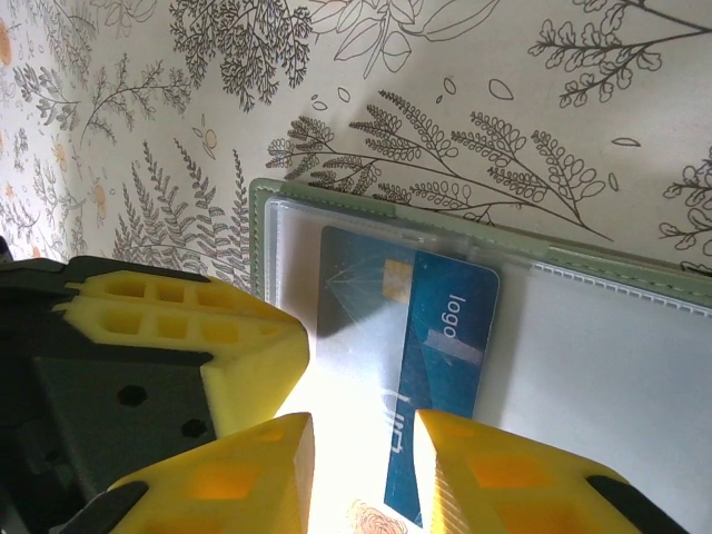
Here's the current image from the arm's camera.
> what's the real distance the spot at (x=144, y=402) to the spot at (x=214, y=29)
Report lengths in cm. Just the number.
13.3
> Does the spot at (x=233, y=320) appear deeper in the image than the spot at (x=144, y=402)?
Yep
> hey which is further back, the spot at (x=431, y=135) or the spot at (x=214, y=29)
spot at (x=214, y=29)
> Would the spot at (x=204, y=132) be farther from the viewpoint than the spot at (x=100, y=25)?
Nope
